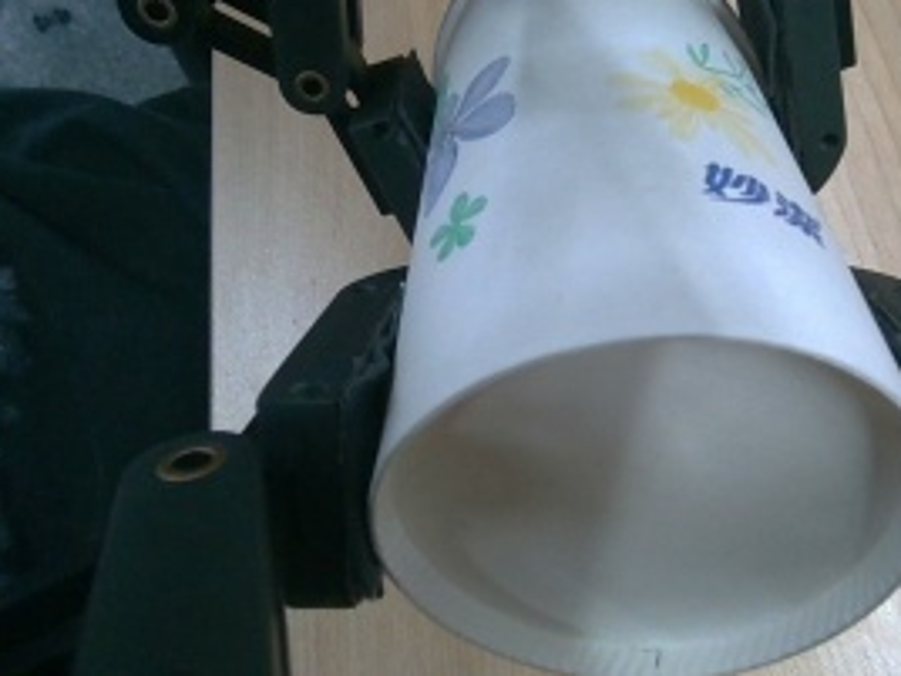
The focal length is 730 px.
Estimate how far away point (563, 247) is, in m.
0.06
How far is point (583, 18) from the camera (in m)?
0.08
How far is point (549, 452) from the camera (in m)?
0.07
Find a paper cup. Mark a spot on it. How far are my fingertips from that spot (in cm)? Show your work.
Where the fingertips would meet: pixel (617, 317), depth ≈ 11.2 cm
Paper cup: pixel (657, 482), depth ≈ 7.1 cm
Forward = object depth − fingertip depth = 7.1 − 11.2 = -4.1 cm
Right of the fingertips ≈ 0.1 cm
Down from the fingertips ≈ 1.4 cm
Straight-line distance = √(forward² + right² + down²) = √((-4.1)² + 0.1² + 1.4²) = 4.3 cm
